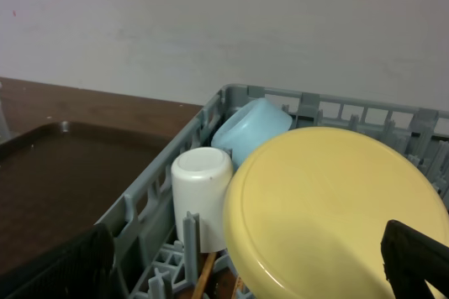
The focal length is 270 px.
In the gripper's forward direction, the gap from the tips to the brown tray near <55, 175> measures 10.1 inches.
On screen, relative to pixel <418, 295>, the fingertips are higher.
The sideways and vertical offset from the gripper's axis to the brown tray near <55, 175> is 10.5 inches left and 4.9 inches down.
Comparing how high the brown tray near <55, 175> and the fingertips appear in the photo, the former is higher.
